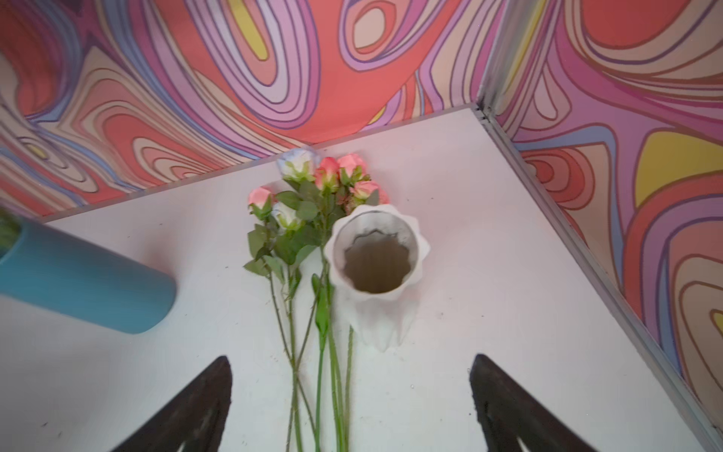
Q1. distance camera the blue vase at (61, 274)
A1. About 29.8 centimetres

Q2. Looking at the image, is the blue vase at (61, 274) situated on the gripper's left or right?
A2. Left

